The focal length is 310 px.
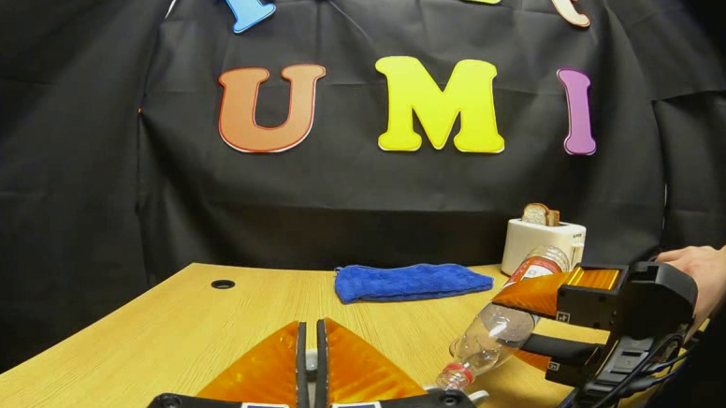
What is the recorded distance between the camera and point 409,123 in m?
0.69

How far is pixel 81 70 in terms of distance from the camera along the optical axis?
1.257ft

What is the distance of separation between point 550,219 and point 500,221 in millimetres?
148

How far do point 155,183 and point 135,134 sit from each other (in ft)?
0.55

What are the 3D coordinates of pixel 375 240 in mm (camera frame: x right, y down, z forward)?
(31, 96, 691)

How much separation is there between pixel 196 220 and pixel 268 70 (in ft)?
1.62

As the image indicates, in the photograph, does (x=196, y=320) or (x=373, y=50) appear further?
(x=373, y=50)

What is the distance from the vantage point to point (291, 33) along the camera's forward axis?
0.69 metres

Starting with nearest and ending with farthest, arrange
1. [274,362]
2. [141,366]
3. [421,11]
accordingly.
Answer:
1. [274,362]
2. [141,366]
3. [421,11]

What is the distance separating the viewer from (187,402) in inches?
2.23

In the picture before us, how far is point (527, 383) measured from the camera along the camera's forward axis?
26.2 cm

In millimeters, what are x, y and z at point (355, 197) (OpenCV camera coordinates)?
(-18, -16, 677)

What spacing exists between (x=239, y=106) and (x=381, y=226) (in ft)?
1.63

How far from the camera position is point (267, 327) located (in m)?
0.39

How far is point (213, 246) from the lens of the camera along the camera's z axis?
0.68m

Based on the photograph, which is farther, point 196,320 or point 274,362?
point 196,320

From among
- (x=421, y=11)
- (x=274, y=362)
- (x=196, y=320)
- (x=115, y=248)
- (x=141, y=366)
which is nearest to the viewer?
(x=274, y=362)

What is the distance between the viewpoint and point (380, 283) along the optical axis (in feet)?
1.88

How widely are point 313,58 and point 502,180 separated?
0.61 meters

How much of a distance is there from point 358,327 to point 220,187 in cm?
48.8

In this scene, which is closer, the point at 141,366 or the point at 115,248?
the point at 141,366

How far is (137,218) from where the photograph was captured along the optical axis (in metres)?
0.59

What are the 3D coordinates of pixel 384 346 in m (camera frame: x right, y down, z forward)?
(0.038, 0.228, 0.374)
